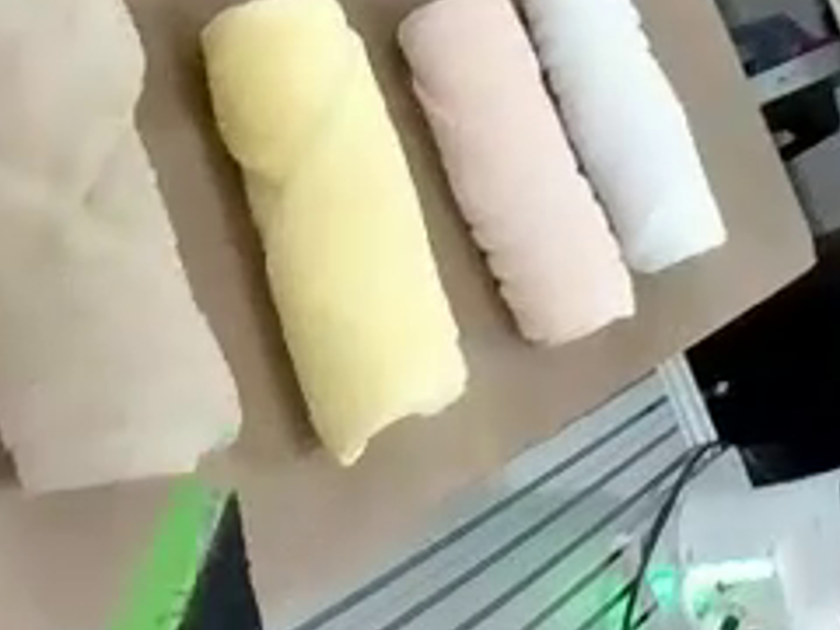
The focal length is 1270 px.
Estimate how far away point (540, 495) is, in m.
0.950
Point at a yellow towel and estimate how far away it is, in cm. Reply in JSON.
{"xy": [302, 120], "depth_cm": 57.2}
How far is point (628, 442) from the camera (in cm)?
108.5
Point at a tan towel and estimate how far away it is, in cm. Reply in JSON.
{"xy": [110, 383], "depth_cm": 40.8}
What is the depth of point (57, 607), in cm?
43.3
